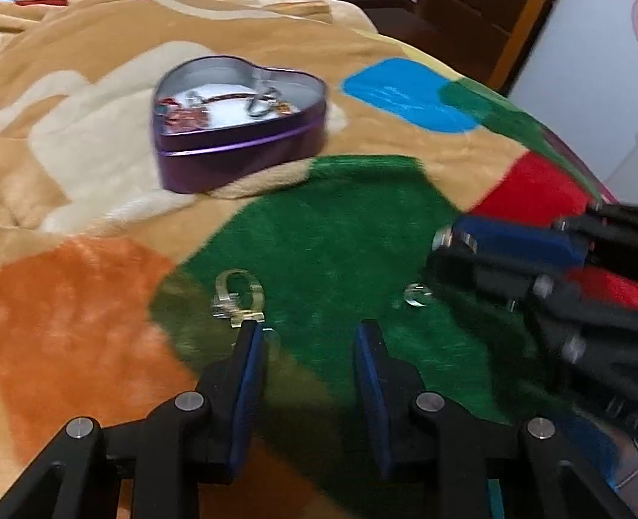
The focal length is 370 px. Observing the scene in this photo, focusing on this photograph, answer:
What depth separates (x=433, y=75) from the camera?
28.3cm

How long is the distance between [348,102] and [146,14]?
7.72 inches

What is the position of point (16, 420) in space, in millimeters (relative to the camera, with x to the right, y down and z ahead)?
(-88, 49, 75)

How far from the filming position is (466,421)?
7.2 centimetres

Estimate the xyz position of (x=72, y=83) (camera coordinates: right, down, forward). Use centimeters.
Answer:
(-17.8, -12.4, 20.2)

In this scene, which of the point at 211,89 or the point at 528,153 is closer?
the point at 211,89

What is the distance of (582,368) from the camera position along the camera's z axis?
0.080m

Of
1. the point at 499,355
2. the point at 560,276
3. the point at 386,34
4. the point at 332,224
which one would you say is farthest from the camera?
the point at 386,34

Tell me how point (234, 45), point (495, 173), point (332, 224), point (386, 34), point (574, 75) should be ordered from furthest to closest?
1. point (386, 34)
2. point (574, 75)
3. point (234, 45)
4. point (495, 173)
5. point (332, 224)

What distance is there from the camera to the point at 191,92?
0.200 metres

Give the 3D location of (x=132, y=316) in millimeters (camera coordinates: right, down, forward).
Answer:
(-68, 22, 124)

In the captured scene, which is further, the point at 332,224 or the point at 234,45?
the point at 234,45

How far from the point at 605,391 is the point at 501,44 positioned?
1.953 meters

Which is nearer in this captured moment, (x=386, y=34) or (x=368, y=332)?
(x=368, y=332)

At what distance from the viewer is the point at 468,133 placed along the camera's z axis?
0.760ft

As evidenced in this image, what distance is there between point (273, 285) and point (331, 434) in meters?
0.064

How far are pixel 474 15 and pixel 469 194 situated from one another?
1.915 meters

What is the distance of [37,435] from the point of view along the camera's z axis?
75 mm

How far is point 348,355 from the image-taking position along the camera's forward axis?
137 millimetres

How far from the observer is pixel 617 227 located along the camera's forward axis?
122 mm

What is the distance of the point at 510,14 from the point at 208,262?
1919 mm

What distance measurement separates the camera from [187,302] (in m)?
0.139

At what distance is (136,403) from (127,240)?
82 mm
